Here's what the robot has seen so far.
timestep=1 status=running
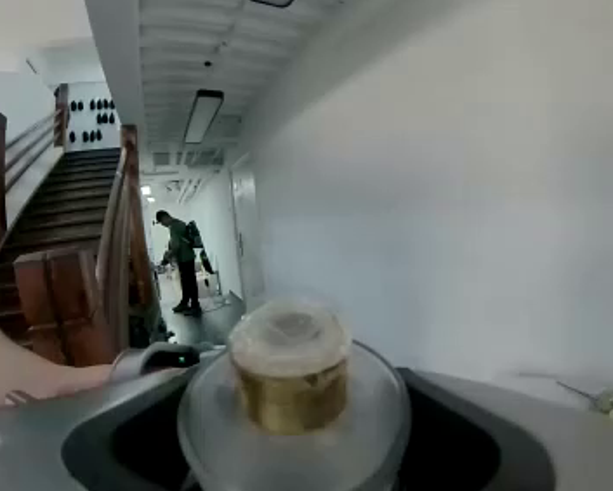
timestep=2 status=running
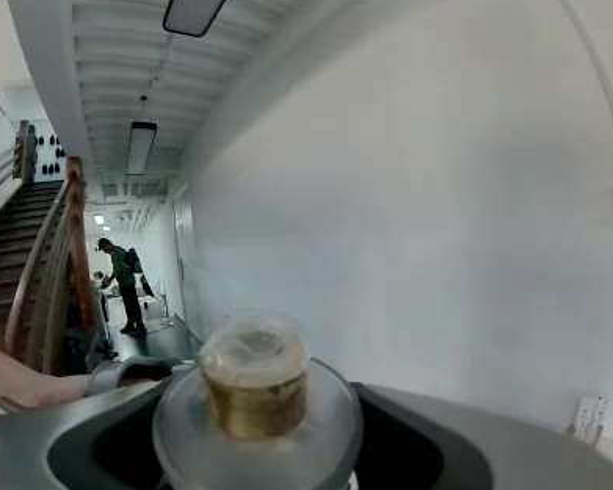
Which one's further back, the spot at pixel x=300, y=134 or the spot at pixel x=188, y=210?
The spot at pixel x=188, y=210.
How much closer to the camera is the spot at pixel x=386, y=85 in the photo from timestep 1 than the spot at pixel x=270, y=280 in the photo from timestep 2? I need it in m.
0.3 m.
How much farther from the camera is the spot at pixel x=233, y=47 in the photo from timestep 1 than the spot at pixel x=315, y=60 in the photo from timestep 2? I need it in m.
0.6 m.
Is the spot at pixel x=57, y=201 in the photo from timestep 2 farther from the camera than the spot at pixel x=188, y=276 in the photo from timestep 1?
No.
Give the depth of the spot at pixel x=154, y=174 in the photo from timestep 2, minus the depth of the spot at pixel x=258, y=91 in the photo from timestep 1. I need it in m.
0.5 m.
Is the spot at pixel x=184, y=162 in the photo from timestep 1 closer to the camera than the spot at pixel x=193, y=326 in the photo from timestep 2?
No.
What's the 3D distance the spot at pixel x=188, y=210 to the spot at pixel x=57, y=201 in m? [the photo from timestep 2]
~1.6 m.
